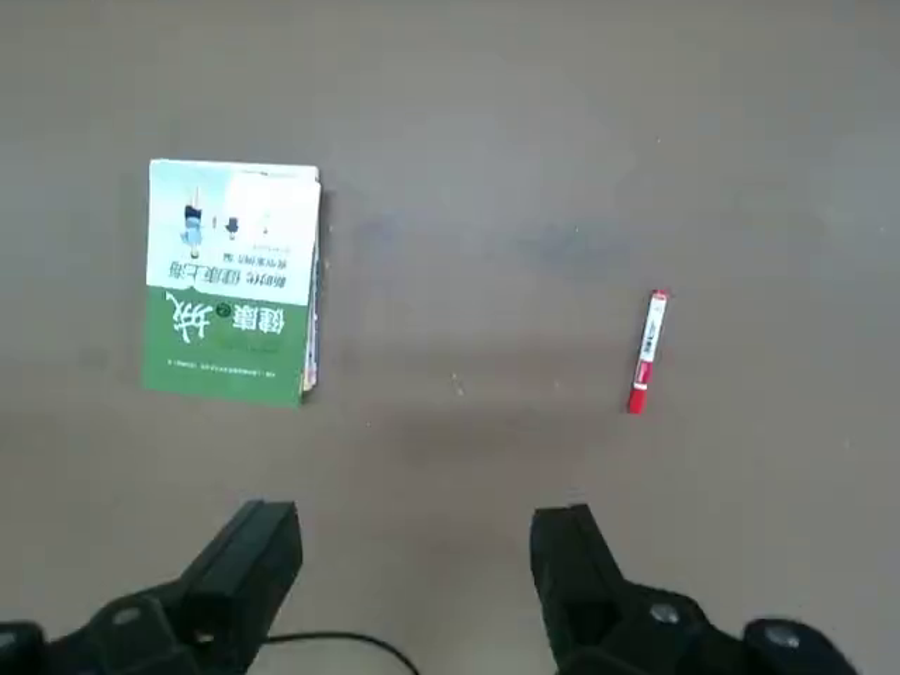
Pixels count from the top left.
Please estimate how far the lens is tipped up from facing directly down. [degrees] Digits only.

8

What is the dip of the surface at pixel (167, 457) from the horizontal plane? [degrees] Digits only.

0

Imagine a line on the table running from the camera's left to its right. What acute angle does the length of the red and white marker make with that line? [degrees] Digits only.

81

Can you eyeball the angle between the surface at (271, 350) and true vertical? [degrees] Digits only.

87

